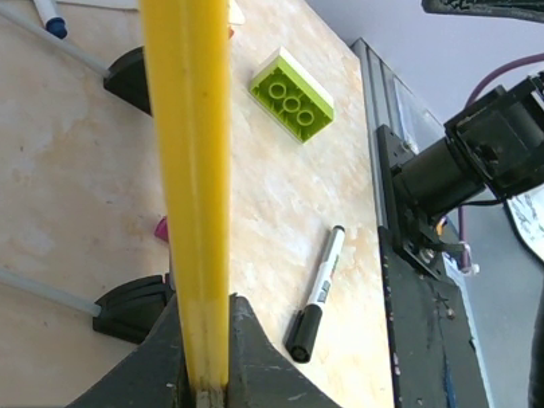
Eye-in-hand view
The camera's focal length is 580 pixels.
The Euclidean distance from the white pen at column 314, row 294 to the lime-green studded brick at column 290, row 93 measures 18.3 centimetres.
Width-wise, the lime-green studded brick comes in at 4.2 centimetres.
From one end to the other, the lime-green studded brick is roughly 6.9 centimetres.
The lime-green studded brick appears at a camera distance of 46.1 centimetres.
